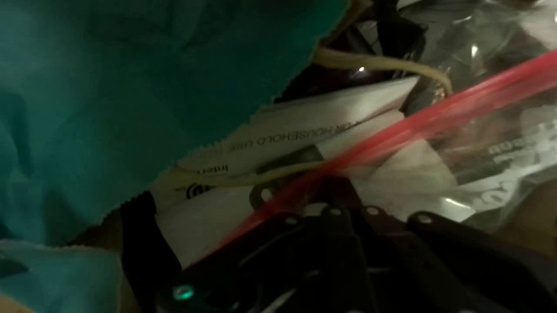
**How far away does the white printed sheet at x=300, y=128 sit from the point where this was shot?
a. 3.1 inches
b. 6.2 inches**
b

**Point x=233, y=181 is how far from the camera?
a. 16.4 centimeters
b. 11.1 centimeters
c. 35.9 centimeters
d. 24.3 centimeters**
a

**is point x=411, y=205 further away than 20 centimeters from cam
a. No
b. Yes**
a

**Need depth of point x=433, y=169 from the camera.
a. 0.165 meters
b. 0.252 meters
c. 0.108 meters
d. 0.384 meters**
a

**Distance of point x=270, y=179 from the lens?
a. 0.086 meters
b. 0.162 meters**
b

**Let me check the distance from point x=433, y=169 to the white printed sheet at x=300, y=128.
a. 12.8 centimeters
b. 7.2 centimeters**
b

